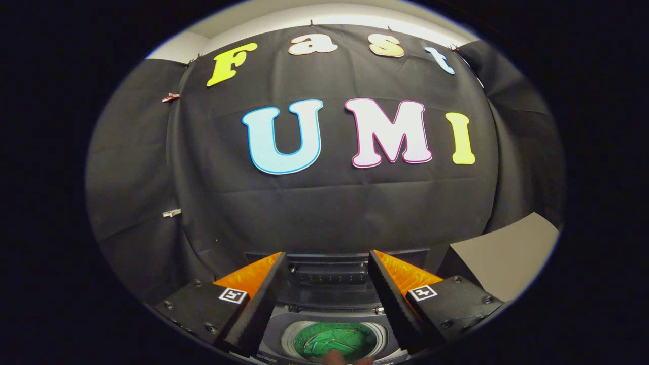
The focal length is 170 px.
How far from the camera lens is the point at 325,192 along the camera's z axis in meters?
0.617

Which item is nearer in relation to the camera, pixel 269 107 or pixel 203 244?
pixel 269 107

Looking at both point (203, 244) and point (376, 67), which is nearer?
point (376, 67)

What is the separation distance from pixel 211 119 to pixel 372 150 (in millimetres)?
726

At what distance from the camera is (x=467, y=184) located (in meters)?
0.593

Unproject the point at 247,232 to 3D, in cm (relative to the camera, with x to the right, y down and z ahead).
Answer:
(-33.7, 24.6, 63.8)

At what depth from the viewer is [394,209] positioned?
62.2cm

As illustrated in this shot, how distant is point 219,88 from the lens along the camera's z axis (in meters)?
0.558

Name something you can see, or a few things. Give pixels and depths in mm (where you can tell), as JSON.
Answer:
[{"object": "washing machine", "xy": [332, 324]}, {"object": "raised lid", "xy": [329, 278], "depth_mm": 247}]

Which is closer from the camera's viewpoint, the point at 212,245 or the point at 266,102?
the point at 266,102

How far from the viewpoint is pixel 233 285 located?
0.254 ft

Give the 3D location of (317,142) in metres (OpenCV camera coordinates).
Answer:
(-0.025, -0.169, 0.596)

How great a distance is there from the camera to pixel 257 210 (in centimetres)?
62.4

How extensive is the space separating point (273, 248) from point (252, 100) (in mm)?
730

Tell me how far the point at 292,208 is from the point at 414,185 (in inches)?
19.83

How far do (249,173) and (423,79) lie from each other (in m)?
0.948

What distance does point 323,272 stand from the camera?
9.77 inches

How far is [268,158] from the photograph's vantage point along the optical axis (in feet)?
1.969
